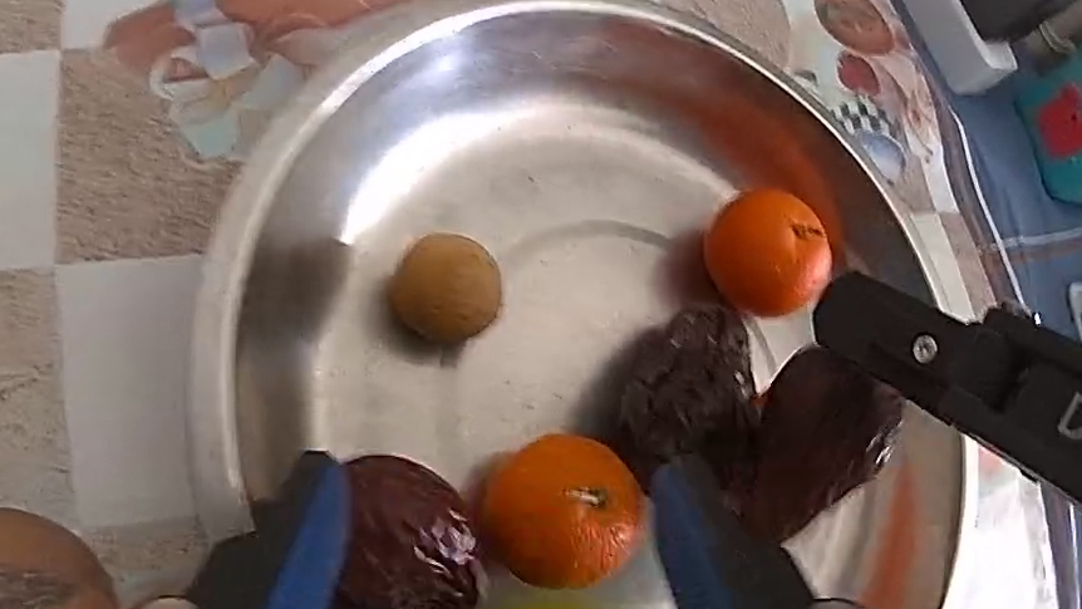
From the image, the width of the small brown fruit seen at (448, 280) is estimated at 1 in.
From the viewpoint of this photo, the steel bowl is 9 in away.
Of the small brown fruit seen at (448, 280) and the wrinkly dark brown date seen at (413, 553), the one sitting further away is the small brown fruit.
